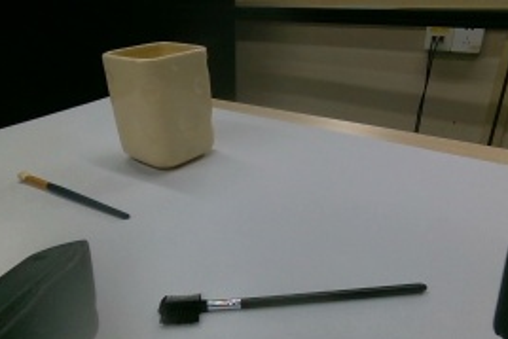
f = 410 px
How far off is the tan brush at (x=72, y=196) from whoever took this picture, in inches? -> Looks like 14.9 in.
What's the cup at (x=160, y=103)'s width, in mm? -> 100 mm
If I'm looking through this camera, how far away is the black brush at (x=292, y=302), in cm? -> The black brush at (x=292, y=302) sits about 24.8 cm away.
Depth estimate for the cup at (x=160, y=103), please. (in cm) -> I'd estimate 38.4 cm.
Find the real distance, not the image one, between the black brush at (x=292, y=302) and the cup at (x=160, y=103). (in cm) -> Close to 23.9 cm.
